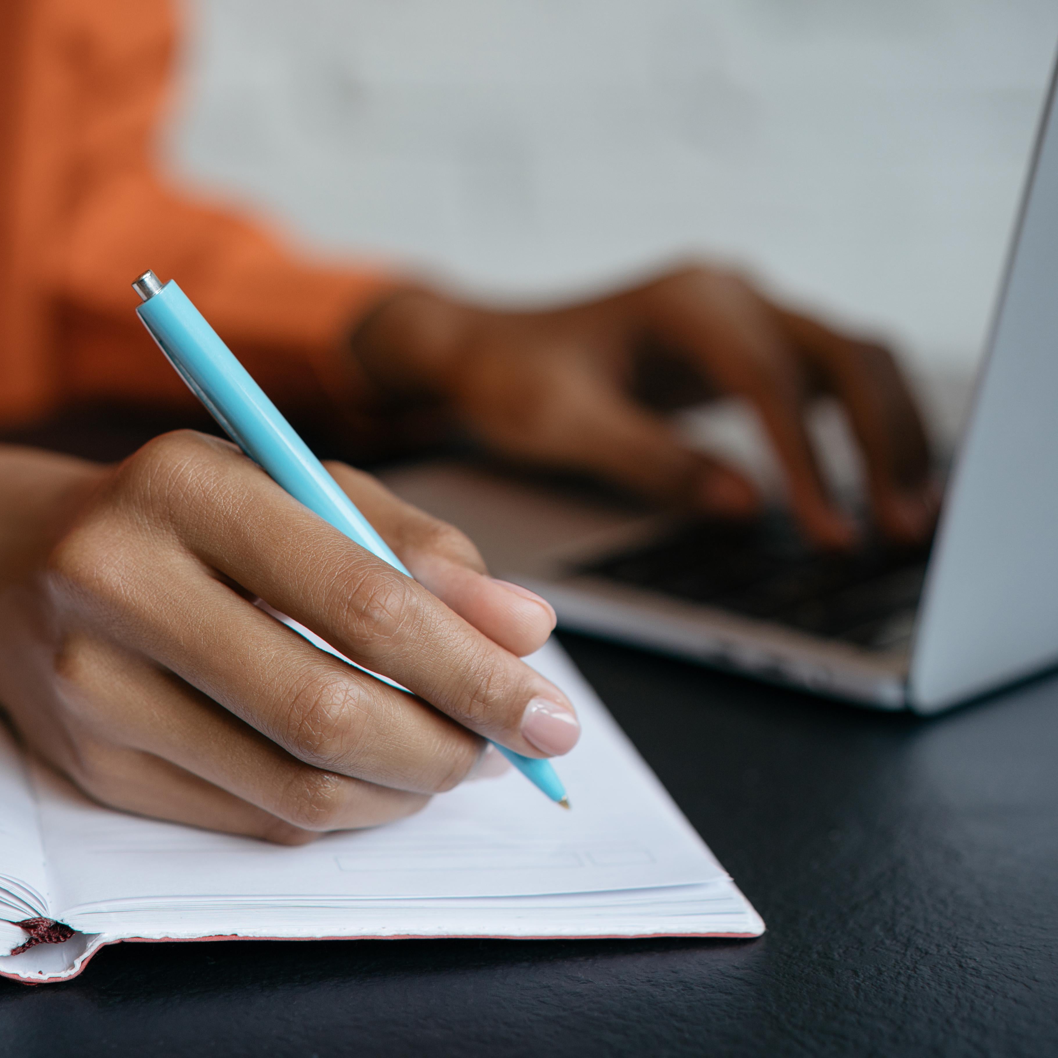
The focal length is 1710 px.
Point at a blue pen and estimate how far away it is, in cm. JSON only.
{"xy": [273, 440], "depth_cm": 33.3}
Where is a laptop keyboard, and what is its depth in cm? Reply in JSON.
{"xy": [784, 578], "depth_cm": 46.7}
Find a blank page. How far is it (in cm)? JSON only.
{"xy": [401, 851], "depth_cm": 34.5}
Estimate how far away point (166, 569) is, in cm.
33.3
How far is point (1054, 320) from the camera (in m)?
0.369
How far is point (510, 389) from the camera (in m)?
0.619
